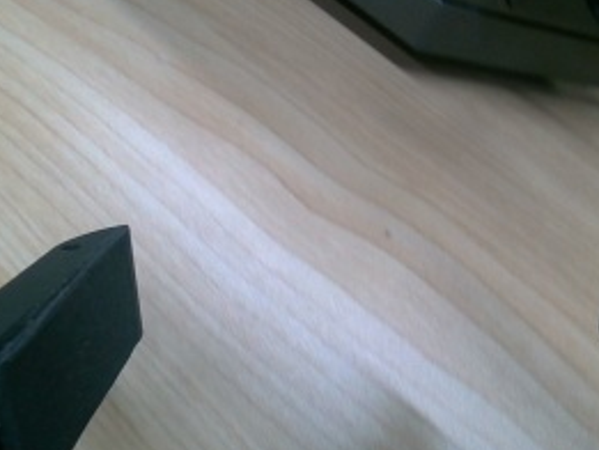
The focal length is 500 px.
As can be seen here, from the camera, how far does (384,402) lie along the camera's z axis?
0.146m

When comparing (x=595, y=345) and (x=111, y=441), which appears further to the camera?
(x=595, y=345)

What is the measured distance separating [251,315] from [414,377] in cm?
5.3

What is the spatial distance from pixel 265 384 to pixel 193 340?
23mm

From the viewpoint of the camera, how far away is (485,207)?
0.202m

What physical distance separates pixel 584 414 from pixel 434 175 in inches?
3.96

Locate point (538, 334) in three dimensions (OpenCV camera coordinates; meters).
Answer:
(0.084, 0.039, 0.173)

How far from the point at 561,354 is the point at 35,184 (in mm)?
182

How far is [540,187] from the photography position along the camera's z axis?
0.218m

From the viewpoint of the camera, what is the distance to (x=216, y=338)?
0.472 feet

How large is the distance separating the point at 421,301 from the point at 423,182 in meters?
0.055

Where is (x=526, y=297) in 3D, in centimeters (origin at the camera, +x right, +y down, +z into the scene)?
(8.4, 2.7, 18.1)

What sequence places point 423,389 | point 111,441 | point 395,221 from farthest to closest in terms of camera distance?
point 395,221
point 423,389
point 111,441

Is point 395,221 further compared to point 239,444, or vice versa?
point 395,221

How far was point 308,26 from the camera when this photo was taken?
9.52 inches

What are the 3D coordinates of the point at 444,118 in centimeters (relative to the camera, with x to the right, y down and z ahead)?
(6.8, -5.0, 22.9)

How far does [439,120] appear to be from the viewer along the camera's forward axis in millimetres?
227

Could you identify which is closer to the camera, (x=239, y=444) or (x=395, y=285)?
(x=239, y=444)

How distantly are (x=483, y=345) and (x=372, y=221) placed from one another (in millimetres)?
57

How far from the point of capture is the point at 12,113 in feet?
0.547

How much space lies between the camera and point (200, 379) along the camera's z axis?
13.7 centimetres

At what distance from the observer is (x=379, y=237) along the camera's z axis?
0.179m

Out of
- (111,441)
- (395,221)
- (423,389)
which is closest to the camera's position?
(111,441)
